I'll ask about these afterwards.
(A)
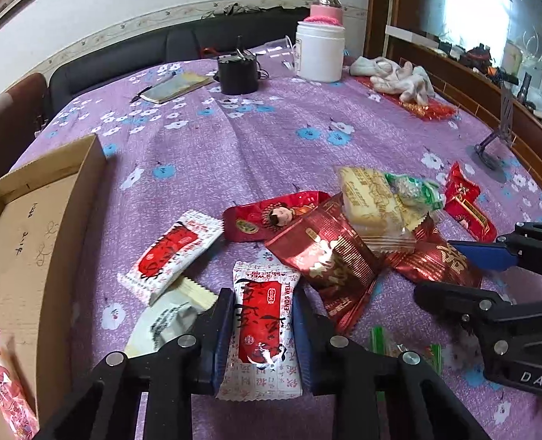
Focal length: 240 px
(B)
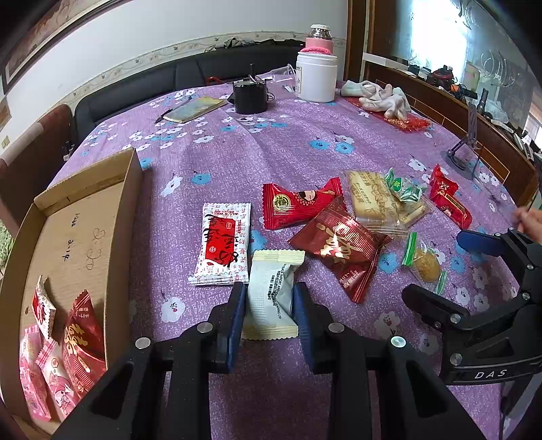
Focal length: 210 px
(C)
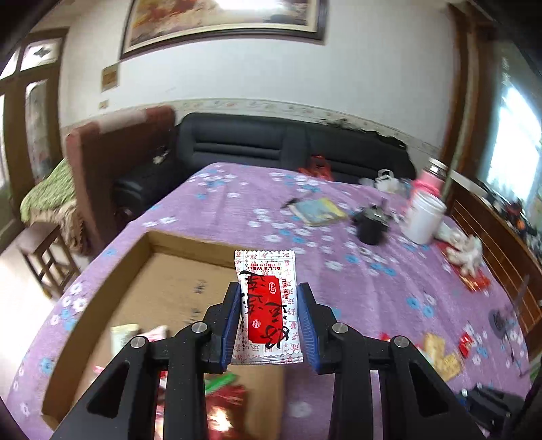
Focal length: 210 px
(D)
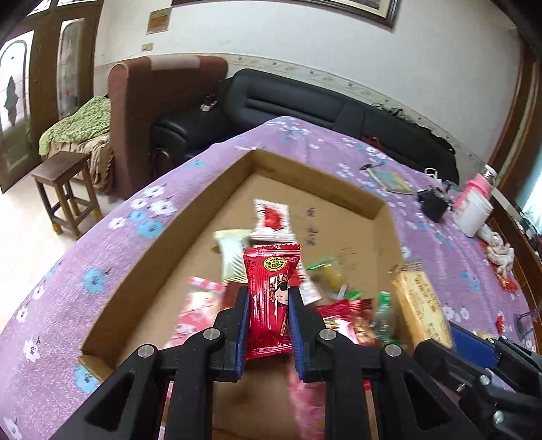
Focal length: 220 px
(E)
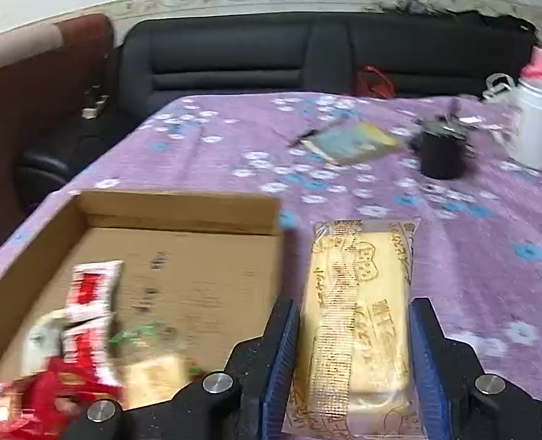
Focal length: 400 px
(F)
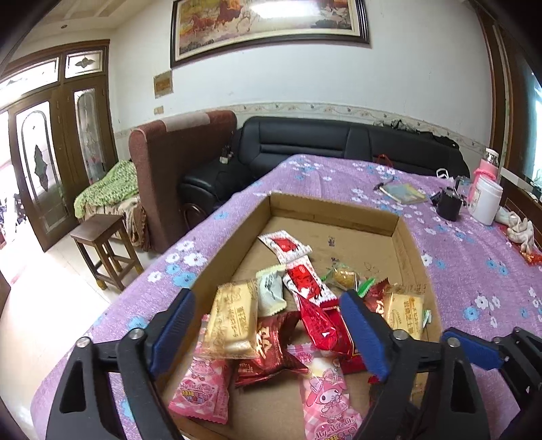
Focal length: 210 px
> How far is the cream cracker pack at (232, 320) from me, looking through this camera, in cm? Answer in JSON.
{"result_cm": 14.1}
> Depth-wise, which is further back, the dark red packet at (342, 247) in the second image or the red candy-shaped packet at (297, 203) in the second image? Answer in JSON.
{"result": "red candy-shaped packet"}
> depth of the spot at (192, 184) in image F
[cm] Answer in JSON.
{"result_cm": 120.3}
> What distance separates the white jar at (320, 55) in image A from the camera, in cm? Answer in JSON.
{"result_cm": 32.7}
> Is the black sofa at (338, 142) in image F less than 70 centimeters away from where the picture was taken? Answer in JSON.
{"result": false}
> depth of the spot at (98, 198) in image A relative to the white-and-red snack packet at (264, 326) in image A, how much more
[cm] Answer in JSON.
{"result_cm": 7.4}
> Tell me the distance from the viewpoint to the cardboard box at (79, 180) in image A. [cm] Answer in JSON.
{"result_cm": 14.7}
